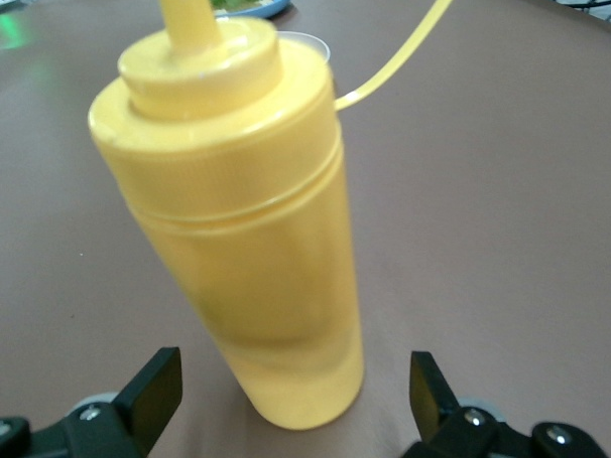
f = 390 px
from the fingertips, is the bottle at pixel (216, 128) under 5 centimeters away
No.
